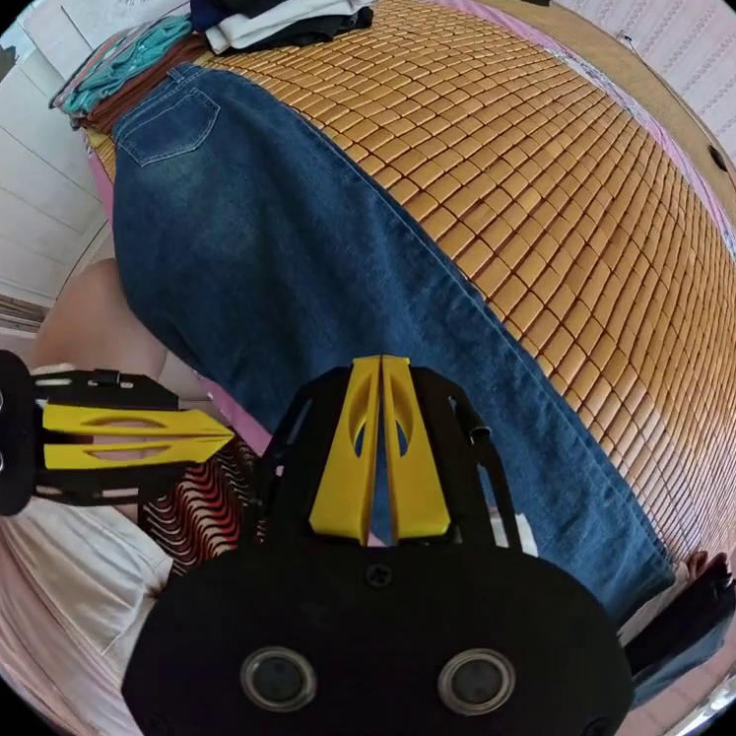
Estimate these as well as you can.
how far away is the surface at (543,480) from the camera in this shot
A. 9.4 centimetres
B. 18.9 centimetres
B
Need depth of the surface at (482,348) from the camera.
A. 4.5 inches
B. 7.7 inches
B
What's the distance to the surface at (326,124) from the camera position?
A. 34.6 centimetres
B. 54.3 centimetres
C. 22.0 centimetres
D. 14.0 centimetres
C
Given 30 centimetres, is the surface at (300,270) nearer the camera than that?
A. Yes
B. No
A
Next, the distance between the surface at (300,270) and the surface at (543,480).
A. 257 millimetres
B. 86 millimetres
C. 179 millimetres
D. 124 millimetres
A
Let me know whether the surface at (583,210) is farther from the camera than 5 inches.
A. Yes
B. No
A
